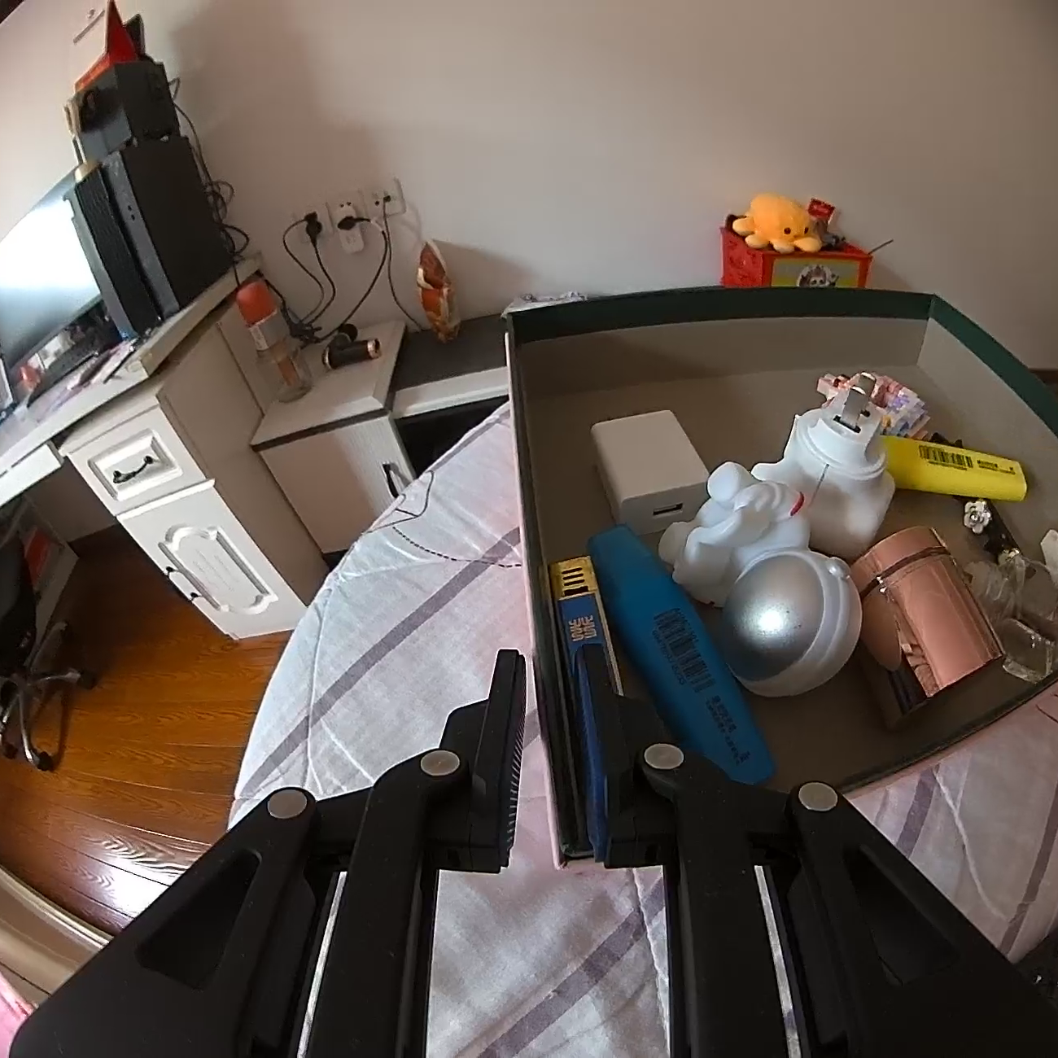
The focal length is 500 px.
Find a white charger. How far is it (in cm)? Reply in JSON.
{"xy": [649, 472], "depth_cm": 18.8}
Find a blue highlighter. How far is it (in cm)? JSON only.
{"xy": [678, 651], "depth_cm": 14.3}
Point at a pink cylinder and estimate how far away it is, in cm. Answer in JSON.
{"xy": [922, 618], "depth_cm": 11.3}
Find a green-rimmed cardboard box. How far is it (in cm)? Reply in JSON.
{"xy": [719, 325], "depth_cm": 24.2}
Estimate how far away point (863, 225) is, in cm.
96.9
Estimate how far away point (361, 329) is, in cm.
107.7
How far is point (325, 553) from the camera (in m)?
1.121
